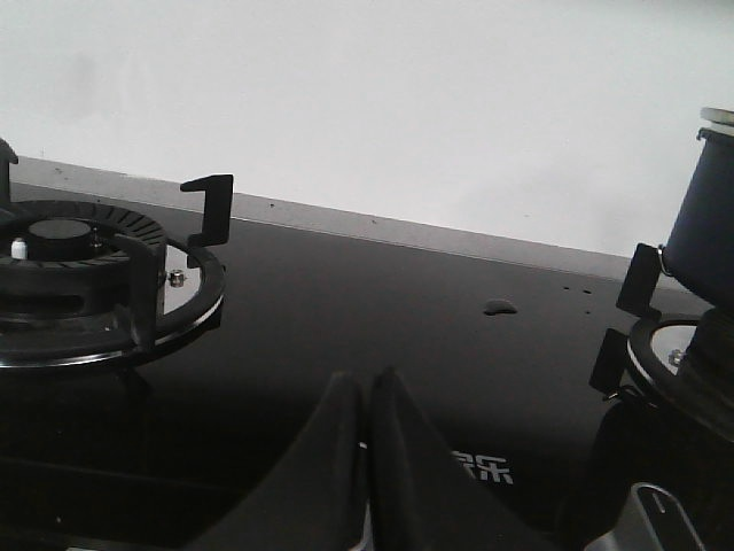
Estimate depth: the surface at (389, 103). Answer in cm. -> The camera is 53.7 cm from the surface at (389, 103).
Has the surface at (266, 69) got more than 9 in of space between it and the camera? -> yep
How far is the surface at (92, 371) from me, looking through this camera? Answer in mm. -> Approximately 257 mm.
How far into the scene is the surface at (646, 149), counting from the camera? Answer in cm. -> It's 55.8 cm away.
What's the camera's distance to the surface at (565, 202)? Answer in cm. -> Roughly 57.4 cm.
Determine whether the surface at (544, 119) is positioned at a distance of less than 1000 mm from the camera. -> yep
